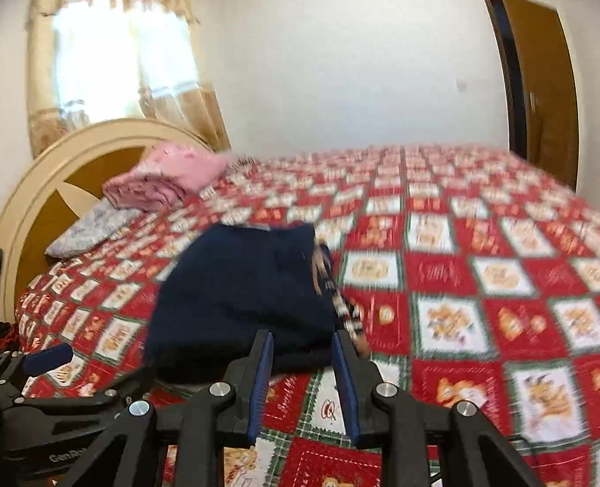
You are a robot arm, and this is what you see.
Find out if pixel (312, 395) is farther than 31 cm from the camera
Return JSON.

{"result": false}

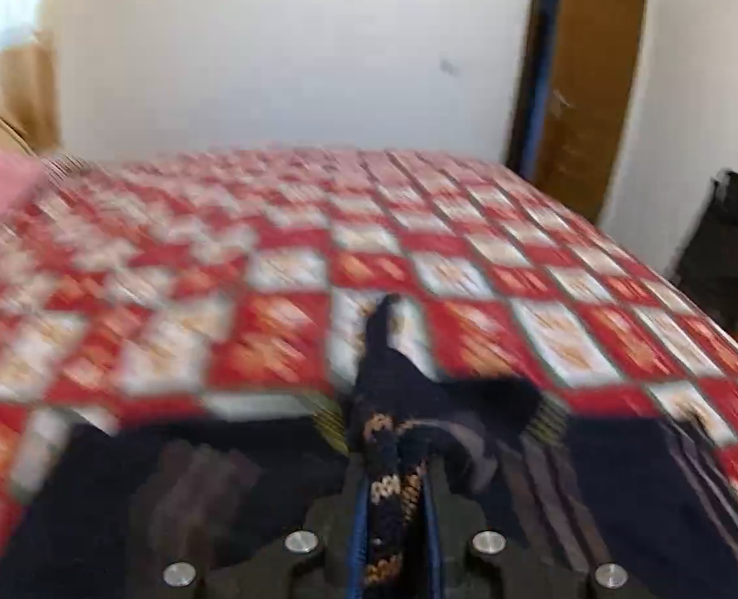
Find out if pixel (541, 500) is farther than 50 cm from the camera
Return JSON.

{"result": false}

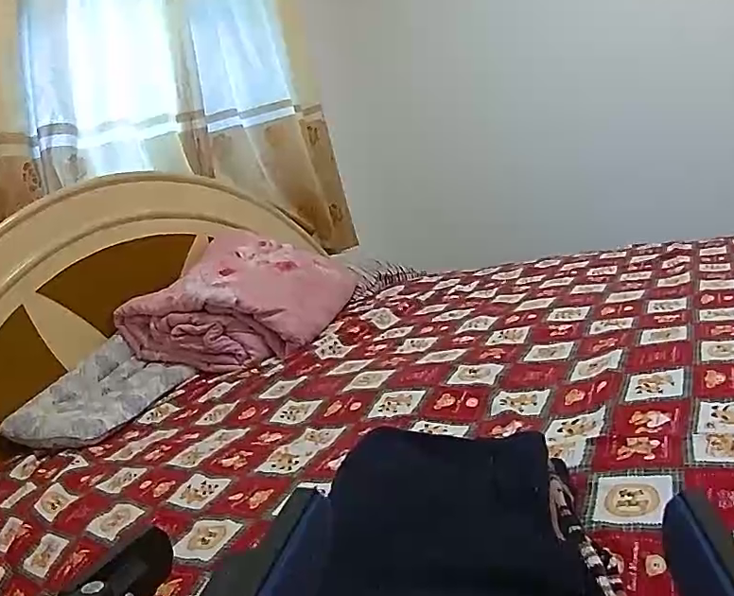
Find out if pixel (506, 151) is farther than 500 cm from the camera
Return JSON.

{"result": false}

